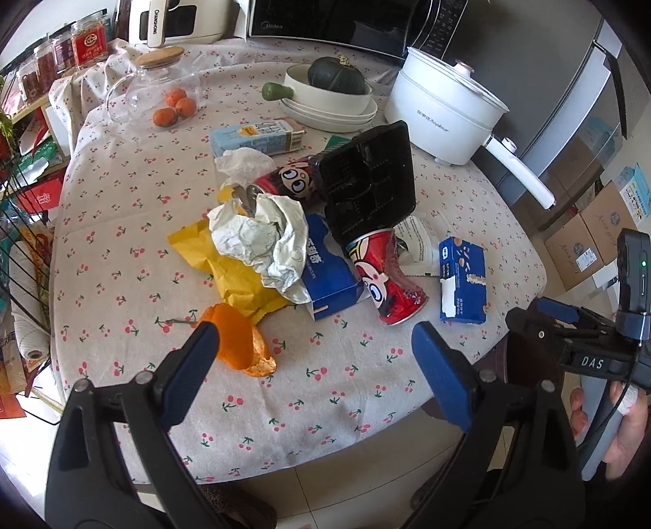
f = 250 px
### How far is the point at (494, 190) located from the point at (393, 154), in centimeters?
39.5

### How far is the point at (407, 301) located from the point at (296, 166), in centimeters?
17.4

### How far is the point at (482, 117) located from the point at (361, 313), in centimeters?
39.9

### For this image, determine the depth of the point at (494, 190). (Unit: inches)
17.5

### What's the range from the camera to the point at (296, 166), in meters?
0.253

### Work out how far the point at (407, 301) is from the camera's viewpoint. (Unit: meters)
0.200

